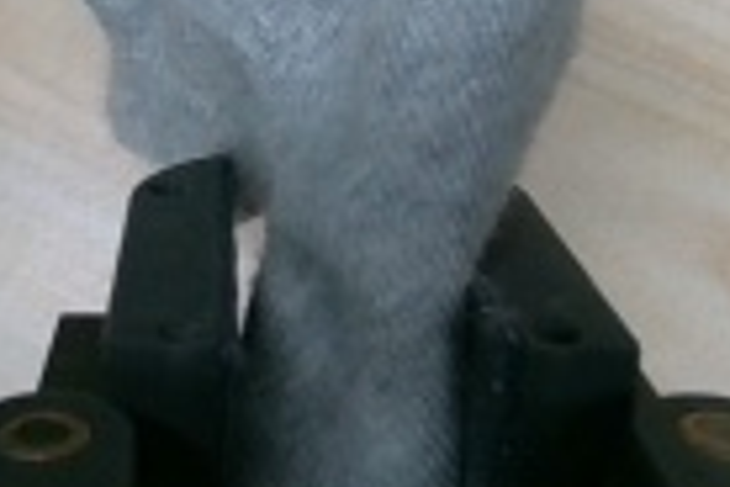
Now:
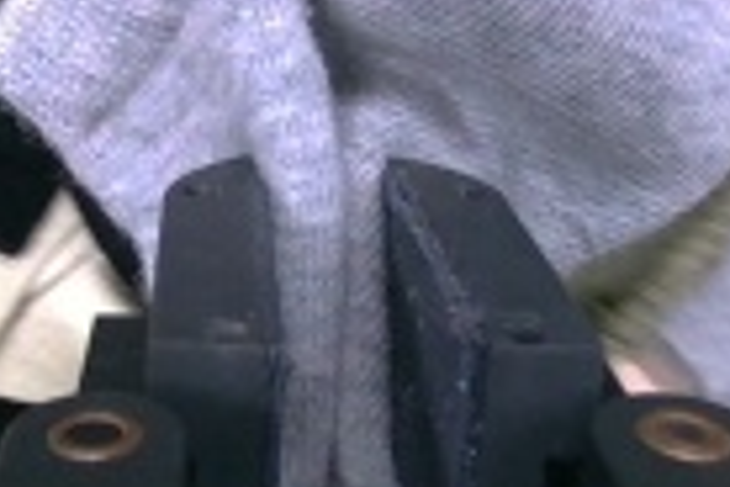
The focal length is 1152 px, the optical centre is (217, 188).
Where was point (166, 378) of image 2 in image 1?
on the gripper
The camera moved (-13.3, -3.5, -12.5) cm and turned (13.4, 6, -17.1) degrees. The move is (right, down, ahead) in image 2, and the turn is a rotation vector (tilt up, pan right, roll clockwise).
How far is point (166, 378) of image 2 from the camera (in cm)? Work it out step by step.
Match in image 1: it moves with the camera, so can't triangulate
Depth by eye ≈ 7.7 cm
